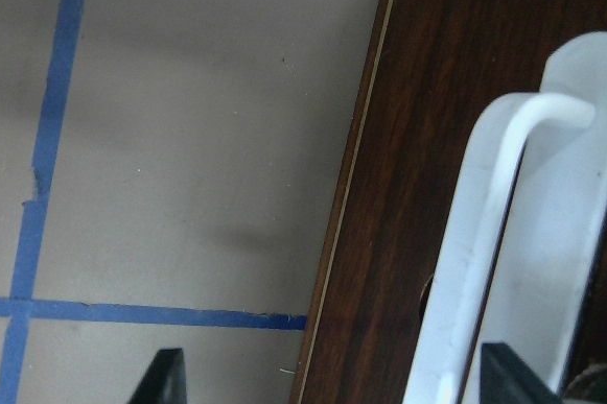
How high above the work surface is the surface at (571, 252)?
17.1 centimetres
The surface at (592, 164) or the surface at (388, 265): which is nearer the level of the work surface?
the surface at (388, 265)
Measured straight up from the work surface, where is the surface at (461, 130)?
9.6 centimetres
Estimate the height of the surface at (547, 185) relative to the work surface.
15.9 centimetres
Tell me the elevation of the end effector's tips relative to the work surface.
12.9 centimetres
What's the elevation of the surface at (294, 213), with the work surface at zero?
0.0 centimetres
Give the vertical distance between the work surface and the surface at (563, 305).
17.3 centimetres
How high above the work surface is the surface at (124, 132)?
0.0 centimetres
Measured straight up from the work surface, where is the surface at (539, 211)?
15.9 centimetres
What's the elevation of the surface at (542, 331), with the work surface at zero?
16.9 centimetres
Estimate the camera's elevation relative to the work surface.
26.0 centimetres
